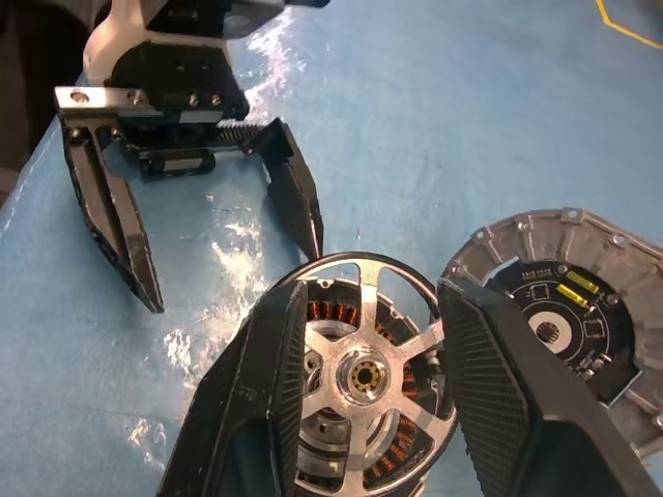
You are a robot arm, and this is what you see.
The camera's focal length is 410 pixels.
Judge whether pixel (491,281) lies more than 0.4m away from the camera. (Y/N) N
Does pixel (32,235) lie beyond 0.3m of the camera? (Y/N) N
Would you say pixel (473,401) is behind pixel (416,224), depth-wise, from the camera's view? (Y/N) N
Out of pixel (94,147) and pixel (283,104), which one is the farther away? pixel (283,104)
